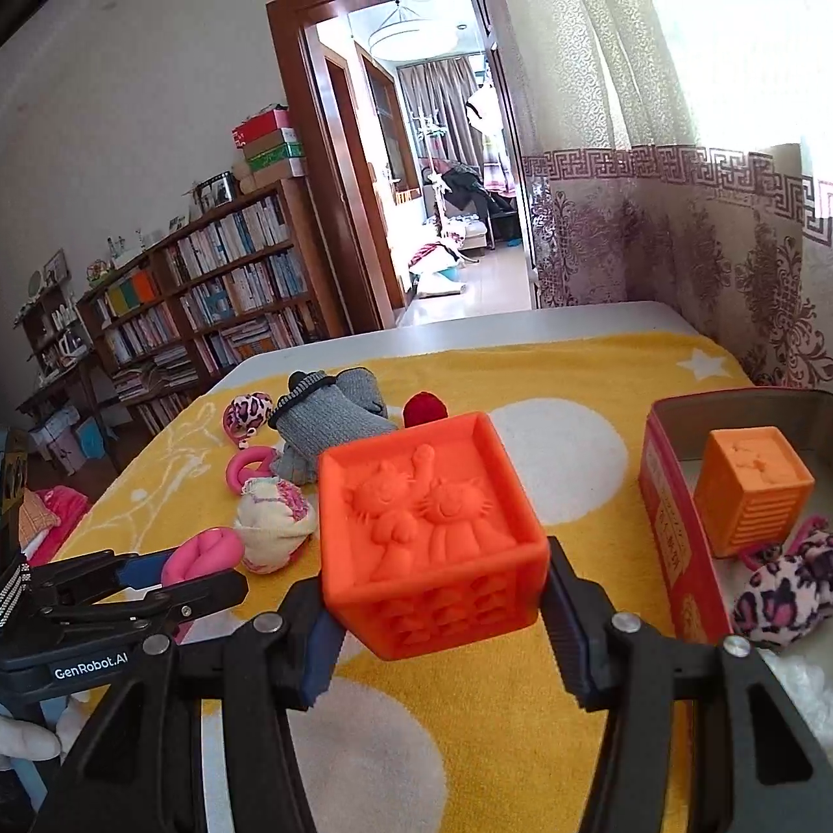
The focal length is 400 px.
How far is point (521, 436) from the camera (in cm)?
32.7
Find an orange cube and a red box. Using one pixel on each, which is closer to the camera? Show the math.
Orange cube: pixel (433, 543), depth: about 9.4 cm
Red box: pixel (267, 121), depth: about 106.5 cm
Depths: 9.4 < 106.5
Closer: orange cube
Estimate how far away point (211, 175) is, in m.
1.28
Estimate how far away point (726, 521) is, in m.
0.17
